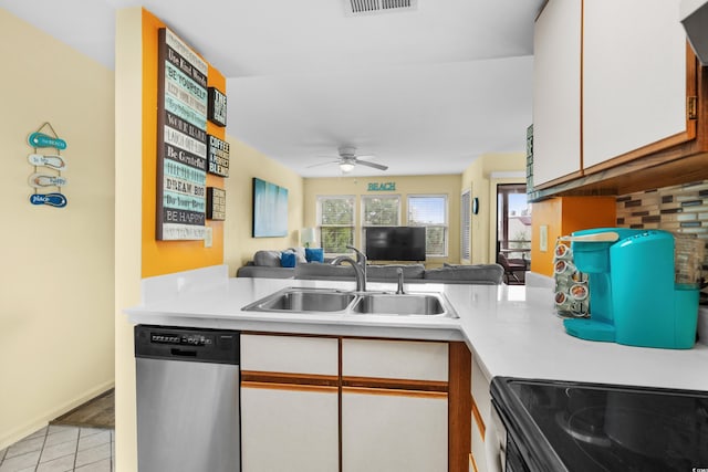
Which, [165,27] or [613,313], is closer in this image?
[613,313]

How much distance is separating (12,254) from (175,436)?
1549 mm

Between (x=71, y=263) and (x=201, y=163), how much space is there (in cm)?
134

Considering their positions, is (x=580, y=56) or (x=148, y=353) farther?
(x=148, y=353)

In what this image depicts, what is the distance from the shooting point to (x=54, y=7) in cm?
188

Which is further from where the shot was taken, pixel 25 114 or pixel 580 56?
pixel 25 114

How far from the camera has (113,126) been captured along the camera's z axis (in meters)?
2.80

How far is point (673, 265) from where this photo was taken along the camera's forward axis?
1004mm

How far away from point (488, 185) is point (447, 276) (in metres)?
3.23

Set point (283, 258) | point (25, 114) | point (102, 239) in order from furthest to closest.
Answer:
point (283, 258) → point (102, 239) → point (25, 114)

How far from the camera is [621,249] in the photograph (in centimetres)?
106

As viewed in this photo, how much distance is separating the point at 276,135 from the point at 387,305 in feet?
11.4

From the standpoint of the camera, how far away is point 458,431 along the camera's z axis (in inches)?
50.6

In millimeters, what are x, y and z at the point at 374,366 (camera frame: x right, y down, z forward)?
(77, 491, 1329)

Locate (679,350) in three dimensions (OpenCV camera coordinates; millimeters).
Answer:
(934, 330, 1012)

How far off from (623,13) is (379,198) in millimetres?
6791

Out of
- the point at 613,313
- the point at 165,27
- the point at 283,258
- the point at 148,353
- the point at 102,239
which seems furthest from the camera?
the point at 283,258

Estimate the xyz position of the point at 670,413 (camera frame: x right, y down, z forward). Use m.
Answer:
(0.60, 0.34, 0.67)

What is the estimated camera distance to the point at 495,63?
2695 mm

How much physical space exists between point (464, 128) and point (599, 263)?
3570mm

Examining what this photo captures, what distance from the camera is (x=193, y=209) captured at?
1.92 m

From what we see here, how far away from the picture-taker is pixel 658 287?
1010 mm

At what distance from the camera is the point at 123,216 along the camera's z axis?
1648 millimetres
